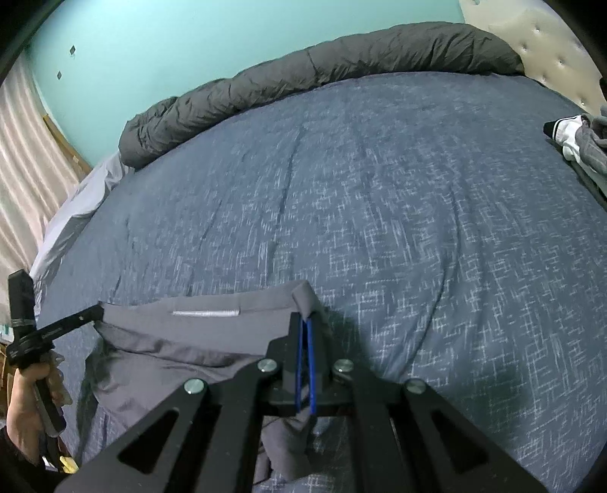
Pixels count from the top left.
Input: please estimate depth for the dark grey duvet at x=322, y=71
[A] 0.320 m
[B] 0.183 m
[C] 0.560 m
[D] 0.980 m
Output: C
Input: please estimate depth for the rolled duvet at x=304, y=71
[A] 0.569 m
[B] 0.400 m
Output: A
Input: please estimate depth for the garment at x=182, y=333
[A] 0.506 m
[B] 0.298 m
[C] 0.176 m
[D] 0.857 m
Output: C
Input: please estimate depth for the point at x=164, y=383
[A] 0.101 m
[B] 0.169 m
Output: B
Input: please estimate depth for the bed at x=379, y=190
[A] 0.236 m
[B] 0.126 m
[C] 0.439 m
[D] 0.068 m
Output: A
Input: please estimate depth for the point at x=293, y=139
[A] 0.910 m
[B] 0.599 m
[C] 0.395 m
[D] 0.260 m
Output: C
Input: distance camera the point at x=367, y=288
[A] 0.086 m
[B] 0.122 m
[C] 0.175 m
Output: C
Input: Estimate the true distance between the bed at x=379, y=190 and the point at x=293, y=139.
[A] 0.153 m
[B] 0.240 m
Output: B
